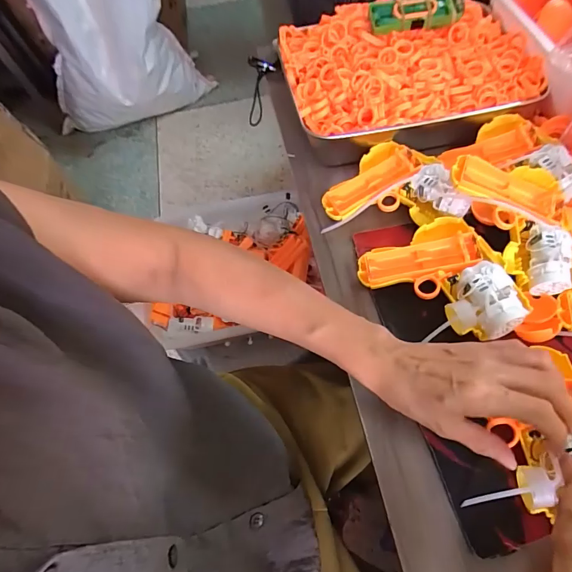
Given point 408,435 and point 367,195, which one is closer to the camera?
point 408,435

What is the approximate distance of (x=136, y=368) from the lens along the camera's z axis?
0.302 meters

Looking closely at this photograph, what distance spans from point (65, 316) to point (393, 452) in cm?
25.8

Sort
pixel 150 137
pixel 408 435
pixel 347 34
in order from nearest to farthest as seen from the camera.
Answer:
pixel 408 435 < pixel 347 34 < pixel 150 137

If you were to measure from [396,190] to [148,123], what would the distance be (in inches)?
59.32

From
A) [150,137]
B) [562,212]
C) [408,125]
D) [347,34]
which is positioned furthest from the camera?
[150,137]

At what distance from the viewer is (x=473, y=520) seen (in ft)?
0.850

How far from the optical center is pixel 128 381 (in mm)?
299

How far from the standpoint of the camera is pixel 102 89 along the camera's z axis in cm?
150.3

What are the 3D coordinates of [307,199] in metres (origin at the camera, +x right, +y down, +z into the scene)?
(0.029, -0.096, 0.454)

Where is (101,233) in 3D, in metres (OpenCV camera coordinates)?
(-0.119, -0.032, 0.282)

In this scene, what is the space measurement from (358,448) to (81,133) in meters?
1.688

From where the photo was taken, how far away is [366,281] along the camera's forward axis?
0.376 m

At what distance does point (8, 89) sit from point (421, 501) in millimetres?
1839

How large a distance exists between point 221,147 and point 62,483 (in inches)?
61.24

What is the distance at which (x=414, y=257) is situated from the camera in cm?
37.8

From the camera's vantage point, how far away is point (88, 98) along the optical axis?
1552 millimetres

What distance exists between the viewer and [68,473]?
0.204 metres

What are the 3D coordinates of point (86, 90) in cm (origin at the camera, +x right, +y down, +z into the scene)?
(-66.3, -65.4, 152.5)

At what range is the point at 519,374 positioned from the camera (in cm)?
23.9

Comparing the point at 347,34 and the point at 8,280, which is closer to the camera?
the point at 8,280

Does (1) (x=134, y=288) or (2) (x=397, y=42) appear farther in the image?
(2) (x=397, y=42)

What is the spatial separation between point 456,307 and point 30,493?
31.3 centimetres
